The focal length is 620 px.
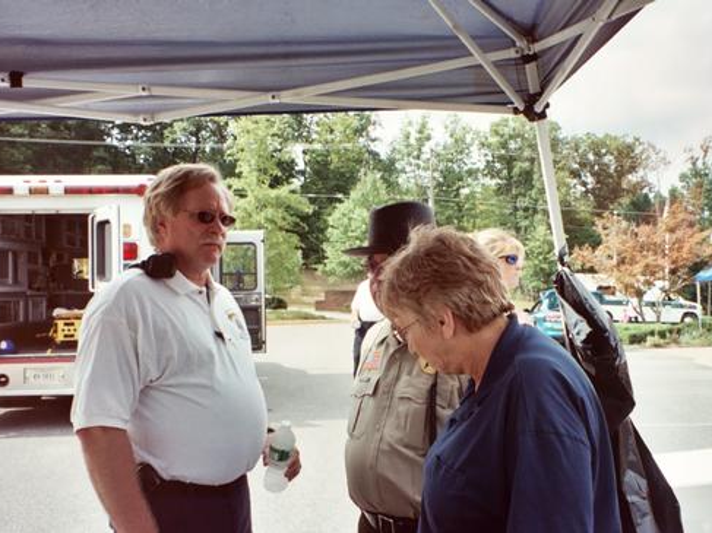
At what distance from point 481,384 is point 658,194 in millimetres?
34380

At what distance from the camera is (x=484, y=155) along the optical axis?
37970mm

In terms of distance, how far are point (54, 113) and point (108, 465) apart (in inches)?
89.4

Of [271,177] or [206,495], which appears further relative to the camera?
[271,177]

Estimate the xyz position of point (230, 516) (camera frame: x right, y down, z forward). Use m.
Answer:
(-0.39, 0.78, 1.95)

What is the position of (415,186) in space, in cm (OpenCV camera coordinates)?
(329, -441, 3407)

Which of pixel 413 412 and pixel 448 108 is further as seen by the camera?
pixel 448 108

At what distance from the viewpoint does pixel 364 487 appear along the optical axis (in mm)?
2045

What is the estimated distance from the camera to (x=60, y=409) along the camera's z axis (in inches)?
332

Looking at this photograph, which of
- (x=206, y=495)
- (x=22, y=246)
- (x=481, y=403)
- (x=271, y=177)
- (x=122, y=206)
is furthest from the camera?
(x=271, y=177)

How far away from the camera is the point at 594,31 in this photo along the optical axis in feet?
7.13

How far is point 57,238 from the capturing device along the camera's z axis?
29.6 ft

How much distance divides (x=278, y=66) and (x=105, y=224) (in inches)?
187

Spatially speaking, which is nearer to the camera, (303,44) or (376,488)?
(376,488)

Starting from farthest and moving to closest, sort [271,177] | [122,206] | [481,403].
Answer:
[271,177], [122,206], [481,403]

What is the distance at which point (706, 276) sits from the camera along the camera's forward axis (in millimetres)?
14142

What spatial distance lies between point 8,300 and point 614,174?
38685 mm

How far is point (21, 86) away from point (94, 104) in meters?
0.60

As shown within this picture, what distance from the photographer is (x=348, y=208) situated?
2916cm

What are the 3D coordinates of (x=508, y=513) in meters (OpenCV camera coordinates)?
(0.27, 0.43, 1.08)

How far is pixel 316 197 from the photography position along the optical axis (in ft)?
121

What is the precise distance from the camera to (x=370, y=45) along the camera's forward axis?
2.73 meters

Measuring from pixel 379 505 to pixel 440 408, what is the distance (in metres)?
0.39
